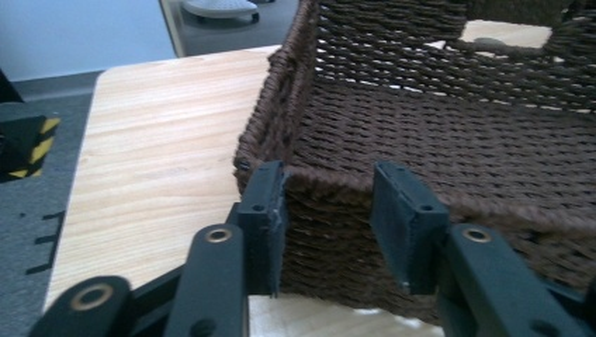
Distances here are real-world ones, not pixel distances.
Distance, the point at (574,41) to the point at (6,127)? Around 176.2 cm
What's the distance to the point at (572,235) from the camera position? Around 10.6 cm
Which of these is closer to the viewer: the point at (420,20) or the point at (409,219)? The point at (409,219)
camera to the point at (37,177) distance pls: Around 108.9 cm
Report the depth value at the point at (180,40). Around 145.8 cm
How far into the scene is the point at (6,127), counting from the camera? Around 125.5 cm
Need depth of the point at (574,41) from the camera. Around 29.5 cm
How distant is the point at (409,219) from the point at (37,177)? Around 140.1 cm
